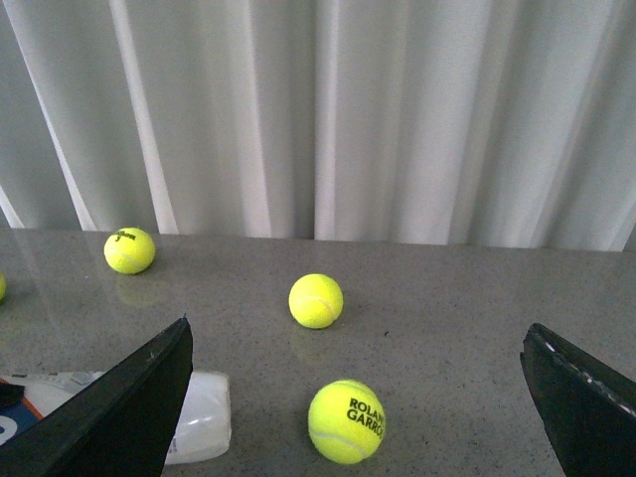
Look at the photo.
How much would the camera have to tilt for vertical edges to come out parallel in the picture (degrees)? 29 deg
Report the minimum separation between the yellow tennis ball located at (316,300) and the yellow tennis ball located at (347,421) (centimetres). 12.3 cm
